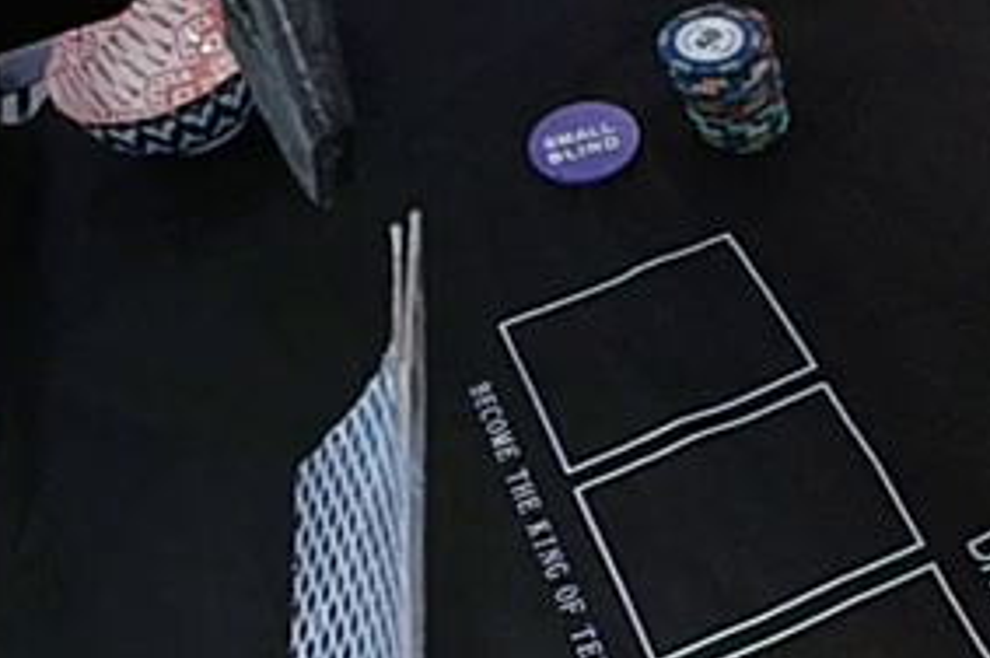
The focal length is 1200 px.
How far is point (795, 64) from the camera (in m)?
0.488
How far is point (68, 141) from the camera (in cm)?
57.9
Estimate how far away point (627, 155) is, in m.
0.477
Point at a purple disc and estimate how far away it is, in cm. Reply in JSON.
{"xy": [589, 138], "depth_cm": 48.8}
